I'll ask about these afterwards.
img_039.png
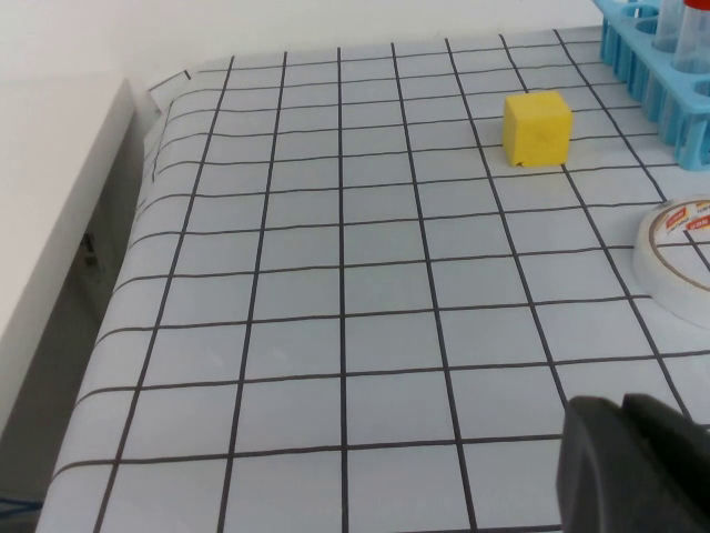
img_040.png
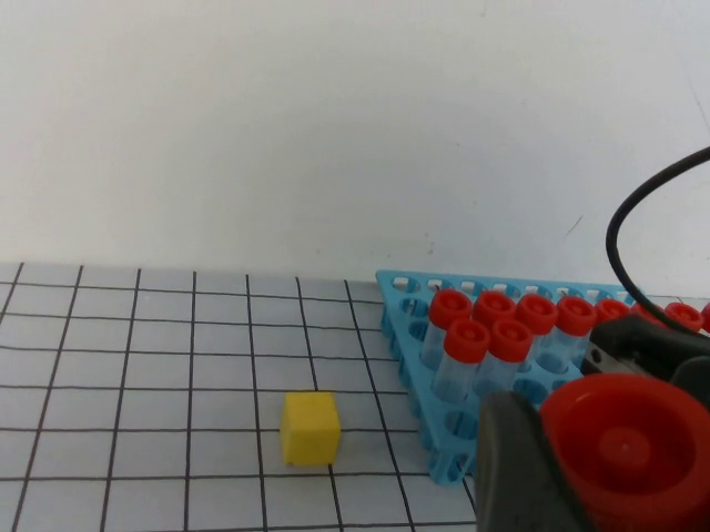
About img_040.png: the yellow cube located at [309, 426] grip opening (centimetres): 4.5
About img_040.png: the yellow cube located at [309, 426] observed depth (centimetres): 47.9
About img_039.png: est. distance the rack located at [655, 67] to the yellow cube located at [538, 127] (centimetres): 9.5
